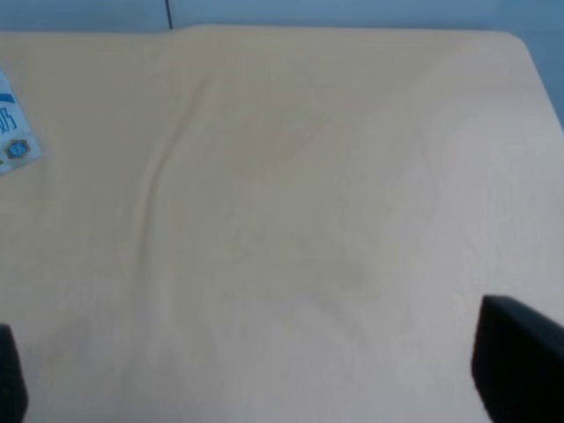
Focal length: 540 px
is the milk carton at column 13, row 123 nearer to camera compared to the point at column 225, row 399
no
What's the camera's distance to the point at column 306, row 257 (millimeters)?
448 millimeters
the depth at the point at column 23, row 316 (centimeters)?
41.1 centimeters
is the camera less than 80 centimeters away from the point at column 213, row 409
yes
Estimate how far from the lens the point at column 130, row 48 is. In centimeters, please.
60.6 centimeters
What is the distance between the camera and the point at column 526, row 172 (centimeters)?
51.1 centimeters
